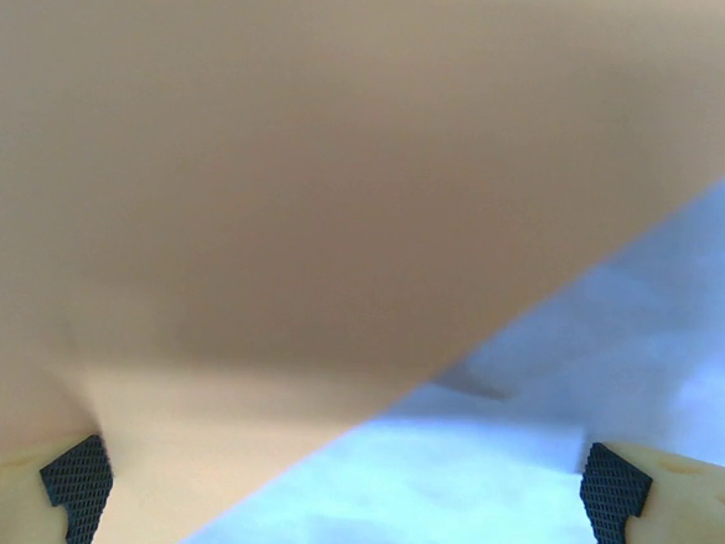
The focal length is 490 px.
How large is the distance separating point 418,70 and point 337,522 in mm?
88

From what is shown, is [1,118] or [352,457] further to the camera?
[352,457]

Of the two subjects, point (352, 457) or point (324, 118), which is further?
point (352, 457)

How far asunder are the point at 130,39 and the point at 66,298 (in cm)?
4.3

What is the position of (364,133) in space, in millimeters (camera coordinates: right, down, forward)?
(0, -21, 74)

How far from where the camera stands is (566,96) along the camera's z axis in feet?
0.24

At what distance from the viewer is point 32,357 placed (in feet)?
0.28

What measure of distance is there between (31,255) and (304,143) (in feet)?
0.16

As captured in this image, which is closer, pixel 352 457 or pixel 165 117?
pixel 165 117

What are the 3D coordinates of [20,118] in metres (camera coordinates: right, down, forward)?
(-0.051, -0.023, 0.071)

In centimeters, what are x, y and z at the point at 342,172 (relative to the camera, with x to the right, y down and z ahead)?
(-0.3, -1.5, 7.6)

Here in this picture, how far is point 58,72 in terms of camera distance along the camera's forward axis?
0.226 feet

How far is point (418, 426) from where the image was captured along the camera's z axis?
0.305 feet

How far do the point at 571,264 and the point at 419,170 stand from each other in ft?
0.10

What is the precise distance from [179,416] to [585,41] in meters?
0.09

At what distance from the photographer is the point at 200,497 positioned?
0.10 metres

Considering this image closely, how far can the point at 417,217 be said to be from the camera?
79 millimetres

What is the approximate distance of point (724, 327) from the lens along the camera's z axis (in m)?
0.09

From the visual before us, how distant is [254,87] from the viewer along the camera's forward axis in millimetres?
71

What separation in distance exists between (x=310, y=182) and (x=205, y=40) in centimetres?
2.5

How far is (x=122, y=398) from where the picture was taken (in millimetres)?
88
